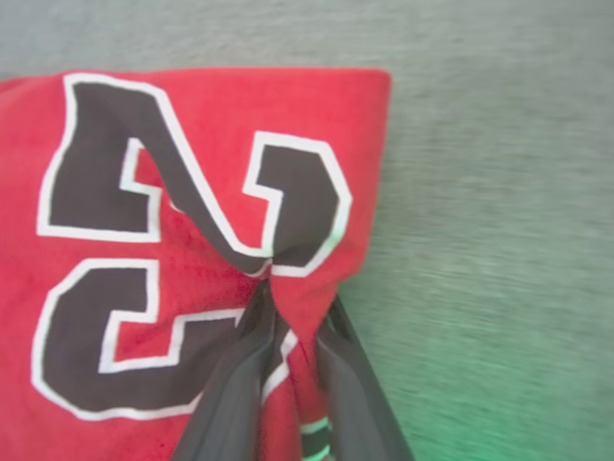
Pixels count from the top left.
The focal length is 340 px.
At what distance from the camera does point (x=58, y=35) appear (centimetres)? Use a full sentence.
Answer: Point (x=58, y=35) appears at a camera distance of 14.0 centimetres.
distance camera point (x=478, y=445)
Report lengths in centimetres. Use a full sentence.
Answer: Point (x=478, y=445) sits 8.7 centimetres from the camera.
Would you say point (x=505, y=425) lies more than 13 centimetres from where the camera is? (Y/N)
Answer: N
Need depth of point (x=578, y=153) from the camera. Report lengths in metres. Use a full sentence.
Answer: Relative to the camera, point (x=578, y=153) sits at a depth of 0.096 metres.
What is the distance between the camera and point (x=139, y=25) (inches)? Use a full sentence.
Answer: The z-distance from the camera to point (x=139, y=25) is 5.2 inches.
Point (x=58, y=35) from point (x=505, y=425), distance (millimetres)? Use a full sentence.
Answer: Taking depth into account, point (x=58, y=35) and point (x=505, y=425) are 216 millimetres apart.
